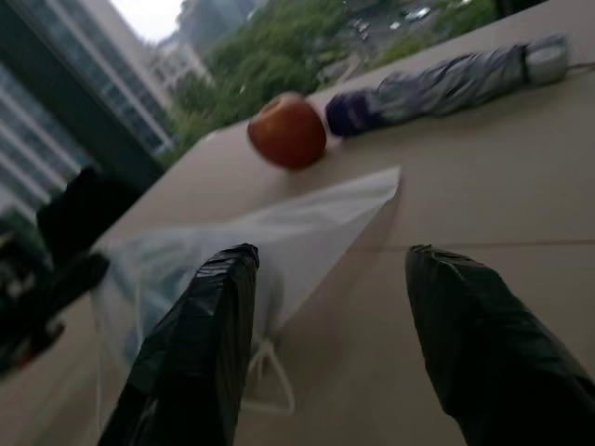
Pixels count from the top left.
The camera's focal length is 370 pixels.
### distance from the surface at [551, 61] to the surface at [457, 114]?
Around 7.4 cm.

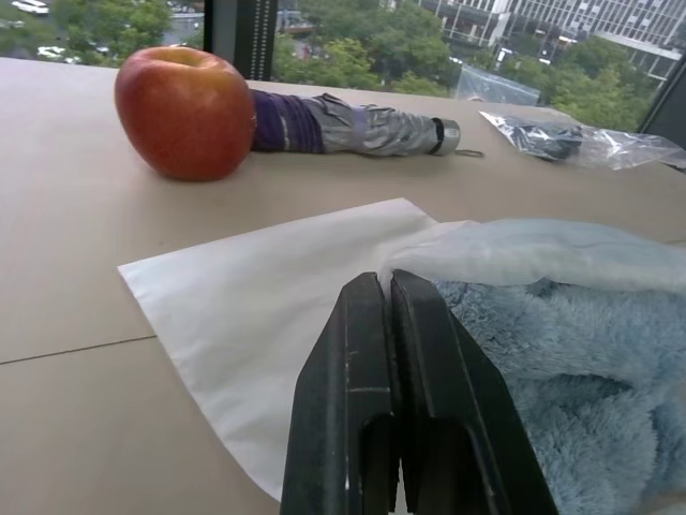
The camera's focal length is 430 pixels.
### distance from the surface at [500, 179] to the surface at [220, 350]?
Around 34.5 cm.

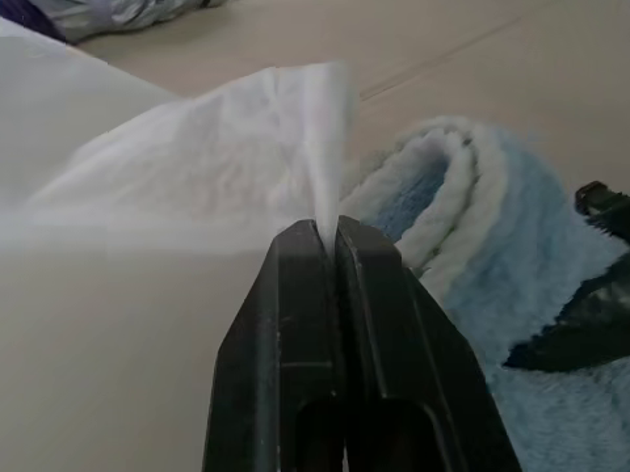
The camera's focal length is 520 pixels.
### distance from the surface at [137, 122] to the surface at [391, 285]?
Around 9.7 cm.

